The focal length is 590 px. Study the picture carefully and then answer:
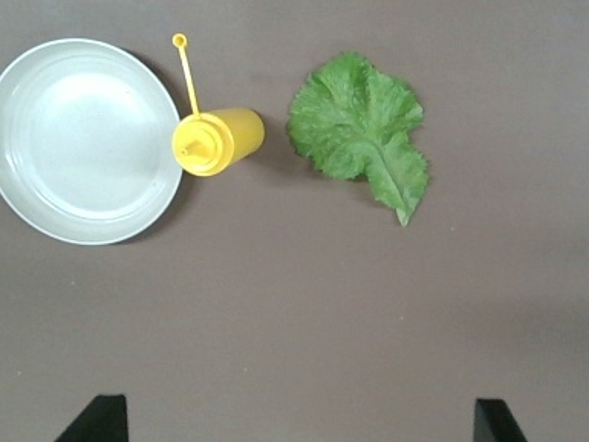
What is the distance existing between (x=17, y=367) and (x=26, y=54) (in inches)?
13.22

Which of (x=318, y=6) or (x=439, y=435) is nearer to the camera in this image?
(x=318, y=6)

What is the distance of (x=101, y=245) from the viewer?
0.630 meters

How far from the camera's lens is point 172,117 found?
0.570 metres

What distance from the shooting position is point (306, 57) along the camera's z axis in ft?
1.845

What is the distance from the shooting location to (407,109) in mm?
548

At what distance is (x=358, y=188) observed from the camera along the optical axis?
0.583 meters

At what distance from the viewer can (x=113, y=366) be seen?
658 mm

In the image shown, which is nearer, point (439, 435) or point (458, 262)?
point (458, 262)

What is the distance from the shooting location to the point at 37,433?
2.255 ft

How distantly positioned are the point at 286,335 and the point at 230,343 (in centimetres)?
6.1

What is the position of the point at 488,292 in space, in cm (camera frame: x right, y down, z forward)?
(19.7, 7.3, 58.6)

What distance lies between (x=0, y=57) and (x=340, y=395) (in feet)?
1.591

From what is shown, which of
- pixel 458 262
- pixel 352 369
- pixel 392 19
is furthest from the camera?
pixel 352 369

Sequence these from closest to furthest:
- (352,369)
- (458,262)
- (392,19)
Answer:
(392,19) < (458,262) < (352,369)

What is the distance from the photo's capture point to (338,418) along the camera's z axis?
637mm

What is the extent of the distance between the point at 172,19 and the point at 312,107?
0.160m

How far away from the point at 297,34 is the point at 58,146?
0.262 m

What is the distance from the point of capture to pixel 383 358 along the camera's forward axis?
616 mm

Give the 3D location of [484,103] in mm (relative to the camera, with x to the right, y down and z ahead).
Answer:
(182, -113, 549)

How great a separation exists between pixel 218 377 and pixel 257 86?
30.8 centimetres

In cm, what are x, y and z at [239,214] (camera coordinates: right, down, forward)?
(-5.4, -0.7, 60.4)
